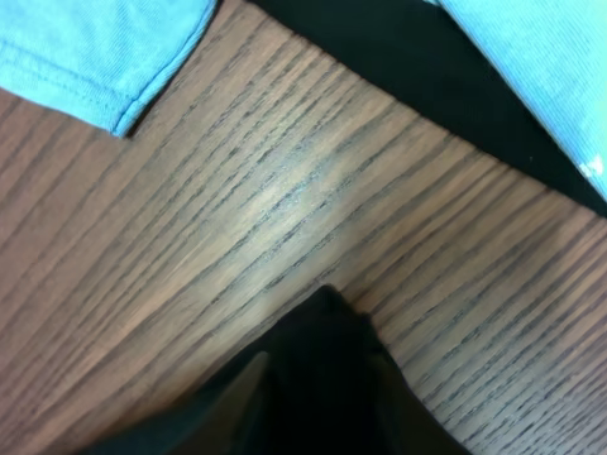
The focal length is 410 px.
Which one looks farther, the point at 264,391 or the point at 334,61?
the point at 334,61

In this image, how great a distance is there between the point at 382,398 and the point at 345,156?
0.08 metres

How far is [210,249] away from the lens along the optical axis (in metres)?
0.14

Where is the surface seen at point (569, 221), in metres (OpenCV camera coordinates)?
(0.082, -0.002, 0.123)

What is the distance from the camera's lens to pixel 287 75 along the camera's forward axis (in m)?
0.13

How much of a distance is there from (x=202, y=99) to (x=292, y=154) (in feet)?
0.12

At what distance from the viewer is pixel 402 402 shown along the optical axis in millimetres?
67

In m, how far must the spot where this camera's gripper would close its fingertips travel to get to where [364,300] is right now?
0.04

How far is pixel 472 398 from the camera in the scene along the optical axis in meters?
0.13

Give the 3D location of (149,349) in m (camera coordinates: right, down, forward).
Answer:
(-0.053, 0.042, 0.144)

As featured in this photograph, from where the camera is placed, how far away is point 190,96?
13.8cm

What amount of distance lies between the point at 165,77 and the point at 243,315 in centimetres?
8.3

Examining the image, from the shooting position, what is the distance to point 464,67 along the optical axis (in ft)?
0.38

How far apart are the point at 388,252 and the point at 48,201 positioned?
0.393 feet

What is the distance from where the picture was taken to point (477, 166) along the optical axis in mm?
126

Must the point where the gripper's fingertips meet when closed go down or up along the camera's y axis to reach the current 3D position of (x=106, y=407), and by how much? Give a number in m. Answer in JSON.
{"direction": "down", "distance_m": 0.029}

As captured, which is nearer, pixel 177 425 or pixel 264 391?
pixel 264 391

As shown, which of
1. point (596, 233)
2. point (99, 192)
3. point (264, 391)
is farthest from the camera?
point (99, 192)

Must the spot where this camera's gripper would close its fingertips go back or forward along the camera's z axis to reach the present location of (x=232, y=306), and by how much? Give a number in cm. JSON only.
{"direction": "forward", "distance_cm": 4.4}

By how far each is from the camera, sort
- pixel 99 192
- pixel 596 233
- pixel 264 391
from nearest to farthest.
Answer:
1. pixel 264 391
2. pixel 596 233
3. pixel 99 192

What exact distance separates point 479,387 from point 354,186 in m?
0.08

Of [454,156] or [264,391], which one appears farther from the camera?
[454,156]

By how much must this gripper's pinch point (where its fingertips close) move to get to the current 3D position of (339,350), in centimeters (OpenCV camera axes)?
(0.9, 0.6, 3.9)

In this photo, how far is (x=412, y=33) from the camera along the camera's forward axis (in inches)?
4.73

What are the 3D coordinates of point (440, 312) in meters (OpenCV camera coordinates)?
(0.044, 0.027, 0.130)

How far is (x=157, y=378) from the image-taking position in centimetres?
14.4
